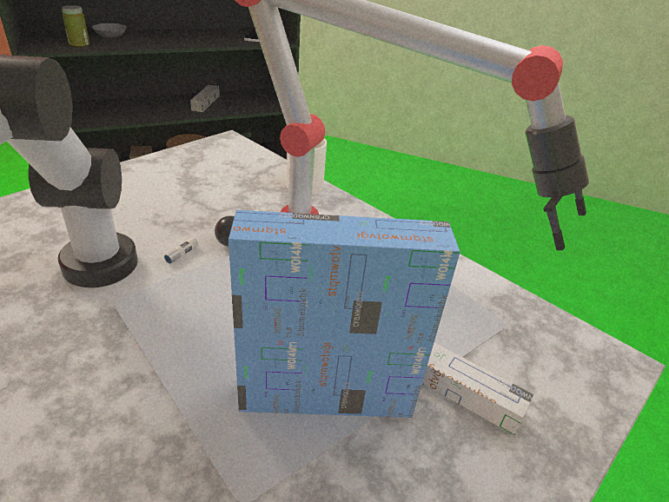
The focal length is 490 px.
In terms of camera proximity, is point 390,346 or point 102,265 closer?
point 390,346

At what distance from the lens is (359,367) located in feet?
1.898

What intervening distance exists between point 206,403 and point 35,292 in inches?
14.23

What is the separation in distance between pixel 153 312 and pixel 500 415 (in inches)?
20.36

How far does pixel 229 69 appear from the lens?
6.501 ft

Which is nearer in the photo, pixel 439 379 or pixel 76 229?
pixel 439 379

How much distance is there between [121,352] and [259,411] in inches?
8.79

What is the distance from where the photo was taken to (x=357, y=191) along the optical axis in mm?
2943

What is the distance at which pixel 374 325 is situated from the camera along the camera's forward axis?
53.7cm

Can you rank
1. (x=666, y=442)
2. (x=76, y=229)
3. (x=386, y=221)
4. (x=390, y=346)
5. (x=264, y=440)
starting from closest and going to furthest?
(x=386, y=221) < (x=390, y=346) < (x=264, y=440) < (x=76, y=229) < (x=666, y=442)

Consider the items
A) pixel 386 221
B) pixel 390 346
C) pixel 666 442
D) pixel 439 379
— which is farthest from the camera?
pixel 666 442

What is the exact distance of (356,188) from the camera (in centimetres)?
296.8

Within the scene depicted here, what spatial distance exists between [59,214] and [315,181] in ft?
1.676

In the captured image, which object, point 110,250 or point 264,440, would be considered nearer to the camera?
point 264,440

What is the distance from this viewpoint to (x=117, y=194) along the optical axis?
0.765m

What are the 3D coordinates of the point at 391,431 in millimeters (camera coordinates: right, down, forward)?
(72, 228, 624)

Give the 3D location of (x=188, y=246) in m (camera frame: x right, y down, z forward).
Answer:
(-0.258, -0.008, 0.874)

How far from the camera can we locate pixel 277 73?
2.606ft

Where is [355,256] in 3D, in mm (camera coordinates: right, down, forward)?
(21, 5, 480)

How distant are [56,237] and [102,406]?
0.407 m

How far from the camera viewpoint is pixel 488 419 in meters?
0.643

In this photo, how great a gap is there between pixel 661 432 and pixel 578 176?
152.7cm

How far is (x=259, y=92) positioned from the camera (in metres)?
2.045
